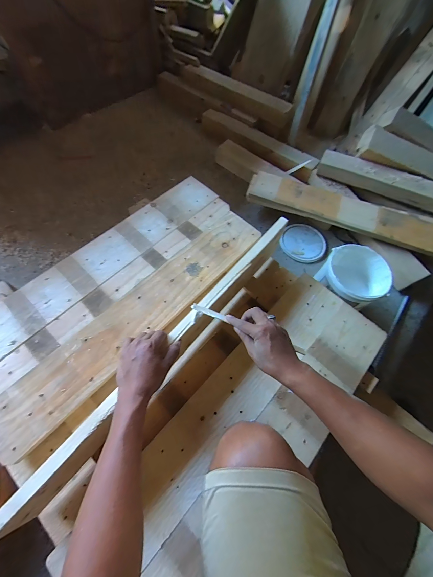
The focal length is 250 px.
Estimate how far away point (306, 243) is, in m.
0.948
